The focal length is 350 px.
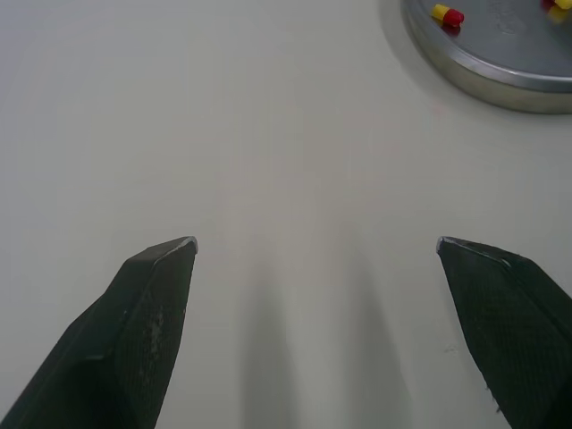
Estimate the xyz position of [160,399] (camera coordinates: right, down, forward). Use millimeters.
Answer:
(-26, 37, 71)

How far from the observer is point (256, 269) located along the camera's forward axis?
14.6 cm

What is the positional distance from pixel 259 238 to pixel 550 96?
14.2 cm

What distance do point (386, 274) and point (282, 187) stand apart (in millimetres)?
60

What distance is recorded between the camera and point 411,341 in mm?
124

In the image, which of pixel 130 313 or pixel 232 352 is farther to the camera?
pixel 232 352

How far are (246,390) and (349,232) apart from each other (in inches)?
2.83

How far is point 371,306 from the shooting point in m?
0.133

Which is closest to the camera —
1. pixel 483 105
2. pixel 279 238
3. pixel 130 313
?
pixel 130 313

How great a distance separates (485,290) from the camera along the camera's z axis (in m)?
0.078

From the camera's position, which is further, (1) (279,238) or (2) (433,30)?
(2) (433,30)

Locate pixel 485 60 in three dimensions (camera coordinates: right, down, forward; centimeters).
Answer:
(9.3, -7.3, 16.4)

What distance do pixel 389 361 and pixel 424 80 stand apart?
14.3 cm

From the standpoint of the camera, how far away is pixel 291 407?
120 mm

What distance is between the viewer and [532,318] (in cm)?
6.3

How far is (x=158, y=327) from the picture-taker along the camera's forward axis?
0.232 ft

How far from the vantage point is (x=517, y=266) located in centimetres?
7.2

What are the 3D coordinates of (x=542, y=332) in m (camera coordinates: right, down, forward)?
(0.045, 0.020, 0.061)

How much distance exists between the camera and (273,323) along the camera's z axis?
134mm

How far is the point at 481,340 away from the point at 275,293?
78mm

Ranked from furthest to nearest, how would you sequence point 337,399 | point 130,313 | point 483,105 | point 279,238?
point 483,105 → point 279,238 → point 337,399 → point 130,313

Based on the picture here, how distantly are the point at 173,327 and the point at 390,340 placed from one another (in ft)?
0.263
